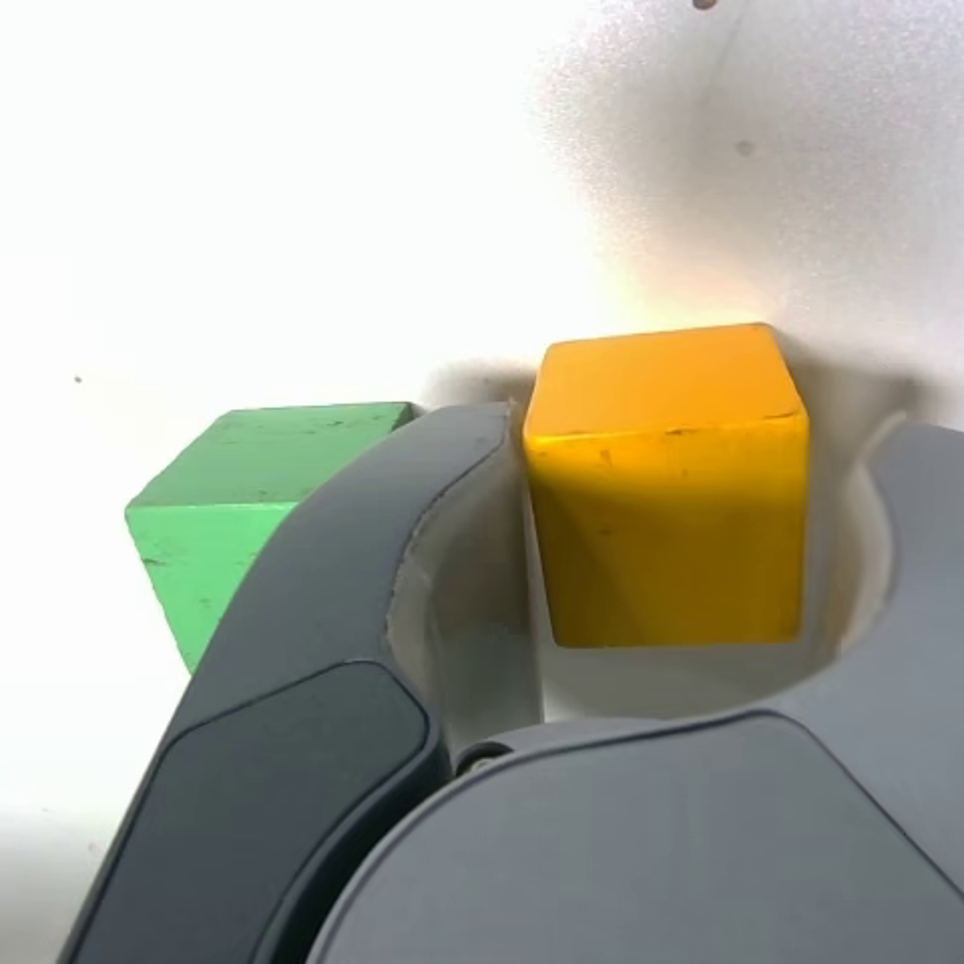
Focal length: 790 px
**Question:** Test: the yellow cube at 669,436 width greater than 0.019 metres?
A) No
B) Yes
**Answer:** B) Yes

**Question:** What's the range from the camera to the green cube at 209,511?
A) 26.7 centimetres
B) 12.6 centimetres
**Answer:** B) 12.6 centimetres

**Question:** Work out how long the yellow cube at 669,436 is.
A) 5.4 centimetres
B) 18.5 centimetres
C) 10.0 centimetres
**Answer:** A) 5.4 centimetres

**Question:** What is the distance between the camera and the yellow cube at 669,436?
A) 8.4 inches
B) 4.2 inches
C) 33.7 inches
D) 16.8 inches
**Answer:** B) 4.2 inches

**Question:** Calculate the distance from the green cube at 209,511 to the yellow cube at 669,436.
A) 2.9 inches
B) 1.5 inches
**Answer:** A) 2.9 inches

